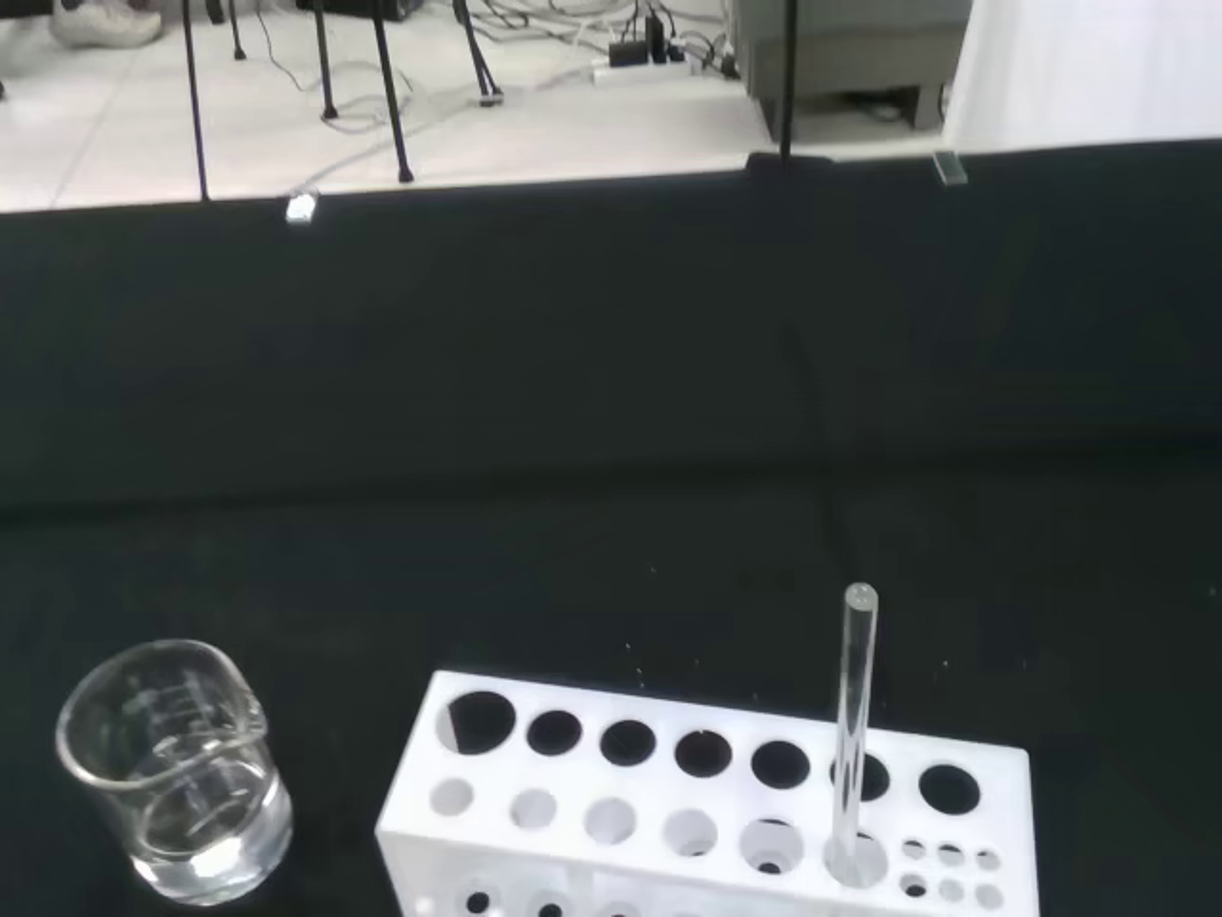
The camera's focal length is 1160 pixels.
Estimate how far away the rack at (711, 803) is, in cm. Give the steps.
Physical size ≈ 23.0 cm
Edges: (388, 793), (1032, 793)
Size in the image = 1032 - 388 = 644 px
Distance = focal length × physical size / size in the image = 1160 × 23.0 / 644 = 41.4 cm
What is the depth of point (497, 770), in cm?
43.1
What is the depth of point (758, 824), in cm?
41.6
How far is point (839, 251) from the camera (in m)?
0.829
